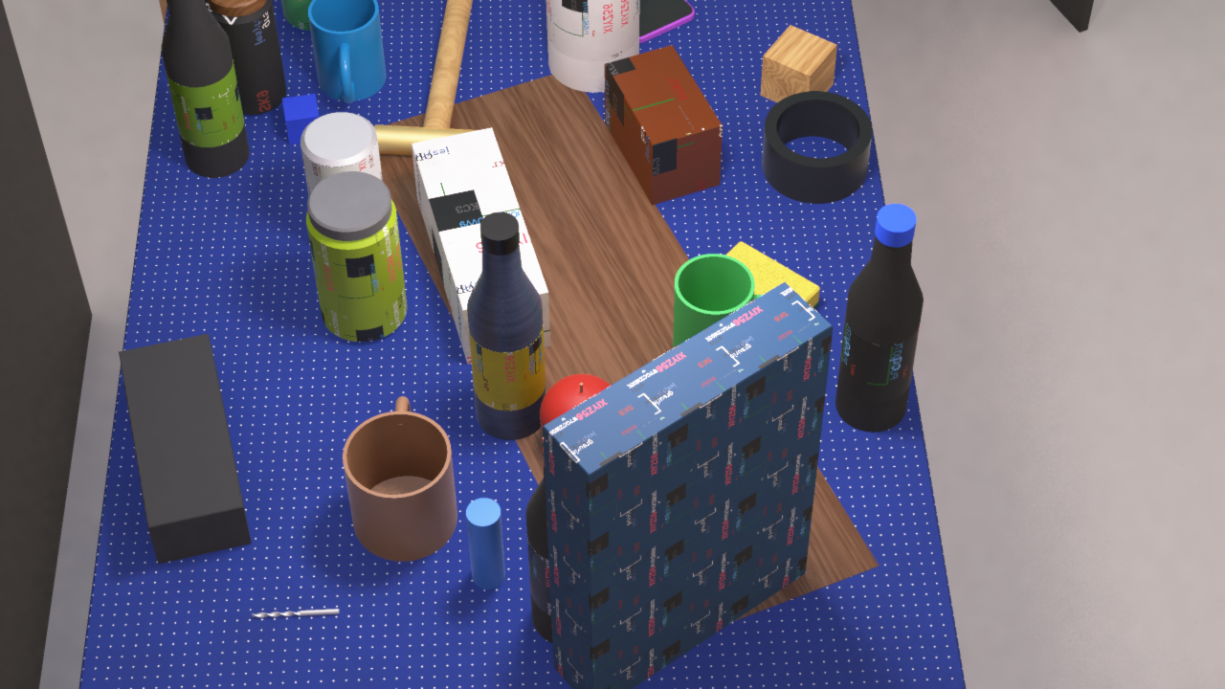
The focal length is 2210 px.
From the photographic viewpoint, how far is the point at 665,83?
200.7cm

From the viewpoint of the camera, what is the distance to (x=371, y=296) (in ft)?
6.119

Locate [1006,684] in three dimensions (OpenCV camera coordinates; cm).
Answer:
(44.0, 38.0, 246.4)

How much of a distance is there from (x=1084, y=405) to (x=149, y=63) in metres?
1.379

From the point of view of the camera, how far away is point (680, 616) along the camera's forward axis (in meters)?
1.664

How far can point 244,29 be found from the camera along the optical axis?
2004mm

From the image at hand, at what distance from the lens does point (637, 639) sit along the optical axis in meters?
1.643

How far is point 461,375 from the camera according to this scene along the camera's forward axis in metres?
1.891

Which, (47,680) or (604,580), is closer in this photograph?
(604,580)

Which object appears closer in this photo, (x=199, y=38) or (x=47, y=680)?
(x=199, y=38)

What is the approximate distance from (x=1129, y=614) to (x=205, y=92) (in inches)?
48.34

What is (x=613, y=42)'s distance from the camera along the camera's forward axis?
2.069 meters

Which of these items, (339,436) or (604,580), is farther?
(339,436)

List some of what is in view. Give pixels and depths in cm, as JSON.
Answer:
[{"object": "hammer", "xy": [439, 87], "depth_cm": 208.0}, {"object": "mug", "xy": [399, 468], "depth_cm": 180.9}]

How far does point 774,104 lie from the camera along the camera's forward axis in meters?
2.100

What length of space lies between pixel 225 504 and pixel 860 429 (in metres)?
0.528

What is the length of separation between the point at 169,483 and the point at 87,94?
4.753 feet

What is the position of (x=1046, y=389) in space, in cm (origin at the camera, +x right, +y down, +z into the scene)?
(53.7, 5.6, 273.2)
